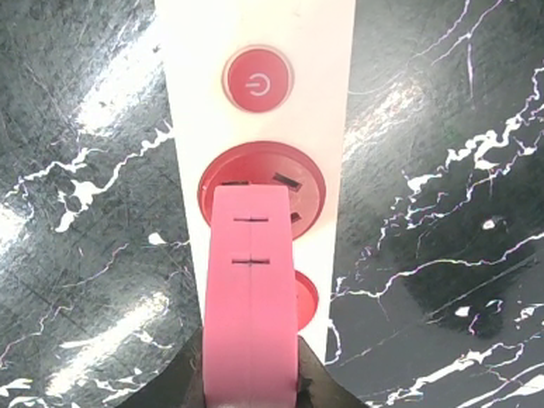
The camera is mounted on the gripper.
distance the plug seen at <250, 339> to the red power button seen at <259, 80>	3 in
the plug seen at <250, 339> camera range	4 in
